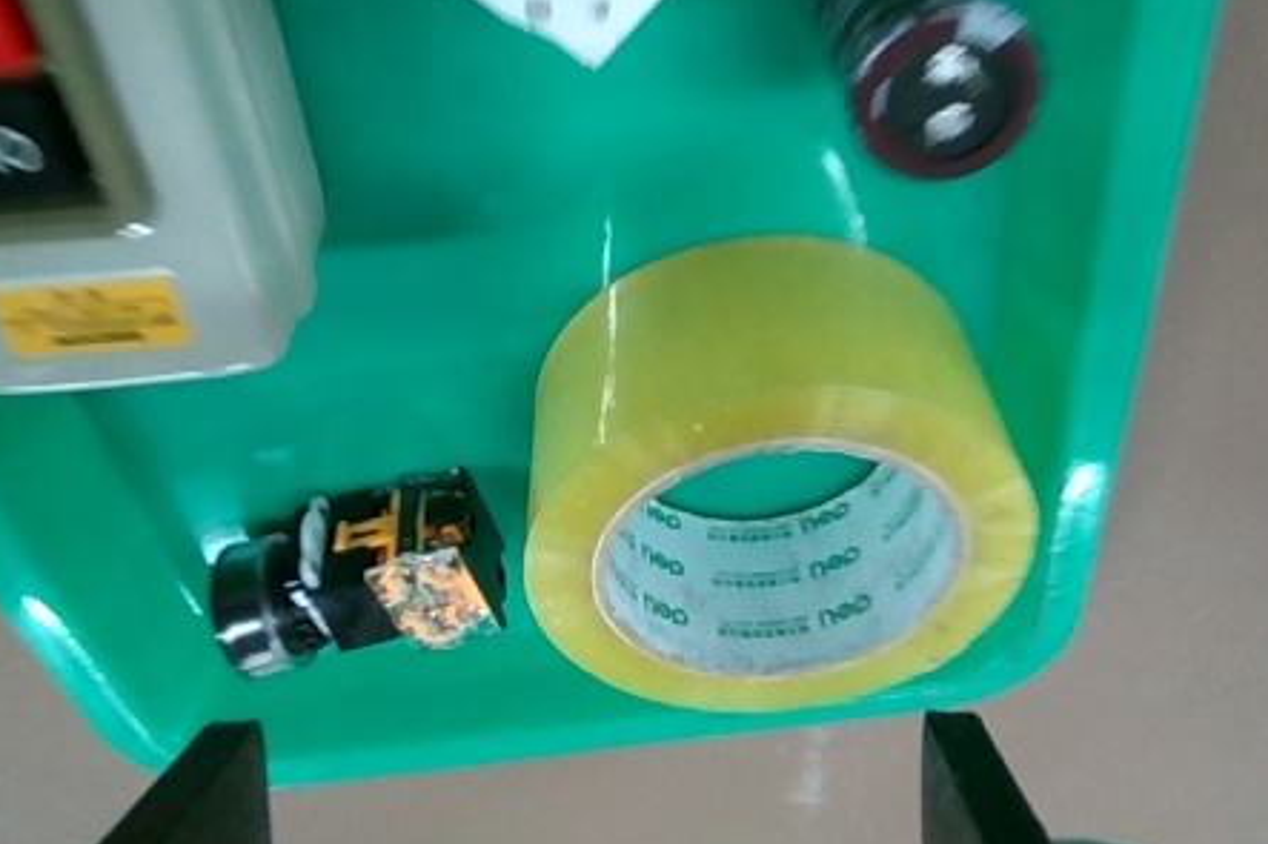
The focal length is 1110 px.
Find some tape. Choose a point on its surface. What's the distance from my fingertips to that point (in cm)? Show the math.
Where the fingertips would meet: pixel (600, 737), depth ≈ 16.4 cm
Tape: pixel (734, 350), depth ≈ 22.1 cm
Ahead = object depth - fingertip depth = 22.1 - 16.4 = 5.7 cm
Right of the fingertips ≈ 2.3 cm
Down from the fingertips ≈ -5.6 cm
Straight-line distance = √(ahead² + right² + down²) = √(5.7² + 2.3² + (-5.6)²) = 8.3 cm
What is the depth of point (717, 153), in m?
0.230
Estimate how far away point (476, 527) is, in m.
0.278
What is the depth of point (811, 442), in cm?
21.5
